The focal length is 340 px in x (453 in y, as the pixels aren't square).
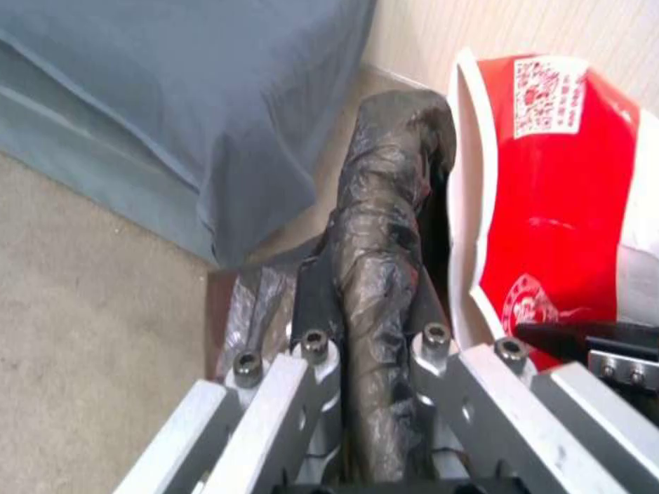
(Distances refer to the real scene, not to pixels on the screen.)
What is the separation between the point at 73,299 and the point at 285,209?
15.26 inches

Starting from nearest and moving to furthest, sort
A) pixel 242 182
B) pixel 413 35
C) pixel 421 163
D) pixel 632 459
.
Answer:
pixel 632 459 → pixel 421 163 → pixel 242 182 → pixel 413 35

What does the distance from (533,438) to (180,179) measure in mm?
435

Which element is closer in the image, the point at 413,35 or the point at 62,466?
the point at 62,466

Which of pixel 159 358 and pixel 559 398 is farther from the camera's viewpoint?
pixel 159 358

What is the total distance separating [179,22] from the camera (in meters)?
0.482

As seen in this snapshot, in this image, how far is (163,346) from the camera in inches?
22.32

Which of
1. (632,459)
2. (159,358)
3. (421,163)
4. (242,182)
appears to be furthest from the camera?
(159,358)

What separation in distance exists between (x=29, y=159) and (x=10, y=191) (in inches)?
2.29

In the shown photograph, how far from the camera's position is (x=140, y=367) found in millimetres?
543

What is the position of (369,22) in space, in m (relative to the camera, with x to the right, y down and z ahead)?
(0.103, -0.434, 0.886)

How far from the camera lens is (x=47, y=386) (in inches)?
19.81

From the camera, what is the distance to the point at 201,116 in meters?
0.403

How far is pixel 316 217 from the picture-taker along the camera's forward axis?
2.526ft

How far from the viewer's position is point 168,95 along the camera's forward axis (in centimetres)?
40.8

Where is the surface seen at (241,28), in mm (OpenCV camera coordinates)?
(-130, -242, 506)

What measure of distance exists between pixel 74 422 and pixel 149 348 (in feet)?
0.397

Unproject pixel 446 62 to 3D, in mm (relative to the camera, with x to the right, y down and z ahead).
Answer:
(364, -433, 1077)

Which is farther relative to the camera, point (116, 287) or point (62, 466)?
point (116, 287)

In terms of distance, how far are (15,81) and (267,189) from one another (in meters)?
0.382

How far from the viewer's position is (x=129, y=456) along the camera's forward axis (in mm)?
476

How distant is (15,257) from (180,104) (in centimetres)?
45.0

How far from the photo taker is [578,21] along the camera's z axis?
2.995 ft
